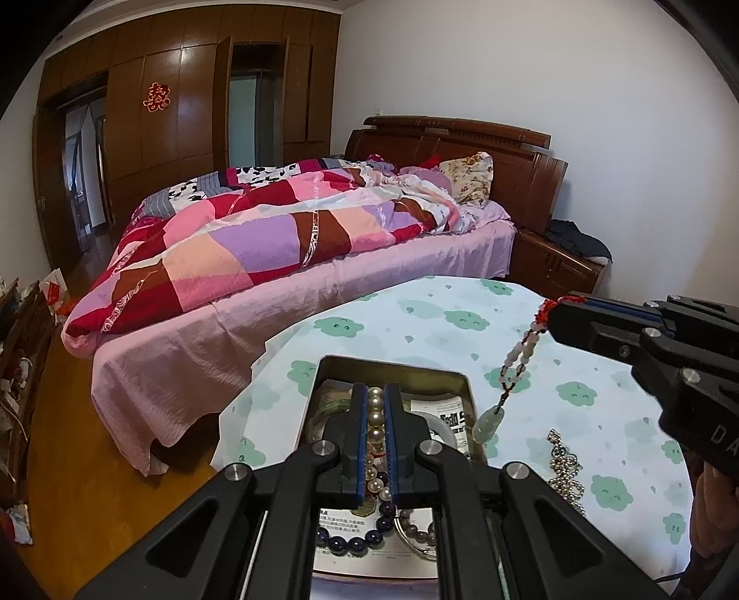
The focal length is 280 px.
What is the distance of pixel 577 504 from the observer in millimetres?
181

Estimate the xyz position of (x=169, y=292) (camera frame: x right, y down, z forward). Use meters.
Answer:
(-0.516, -0.064, 0.586)

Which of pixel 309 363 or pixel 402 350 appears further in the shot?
pixel 402 350

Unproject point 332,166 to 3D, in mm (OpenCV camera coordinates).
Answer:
(-313, -1195, 1996)

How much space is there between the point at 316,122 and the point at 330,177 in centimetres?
236.6

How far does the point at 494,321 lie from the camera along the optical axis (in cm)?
42.0

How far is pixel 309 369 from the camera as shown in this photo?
31.3 centimetres

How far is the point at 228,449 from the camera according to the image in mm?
260

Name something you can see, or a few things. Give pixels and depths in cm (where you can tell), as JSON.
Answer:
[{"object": "jade-pendant necklace", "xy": [517, 365]}, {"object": "open tin", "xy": [464, 383], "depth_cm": 27.2}, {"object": "pearl strand", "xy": [375, 416]}, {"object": "table", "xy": [601, 369], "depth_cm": 33.3}]

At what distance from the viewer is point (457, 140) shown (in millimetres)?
1655

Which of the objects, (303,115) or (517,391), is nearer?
(517,391)

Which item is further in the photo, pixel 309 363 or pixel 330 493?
pixel 309 363

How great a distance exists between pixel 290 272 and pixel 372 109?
2.578 meters

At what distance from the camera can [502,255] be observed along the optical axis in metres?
1.402

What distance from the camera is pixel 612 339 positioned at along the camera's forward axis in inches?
2.95

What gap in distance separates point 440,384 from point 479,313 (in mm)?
193

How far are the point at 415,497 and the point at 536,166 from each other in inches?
70.92

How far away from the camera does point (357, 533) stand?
0.565 feet
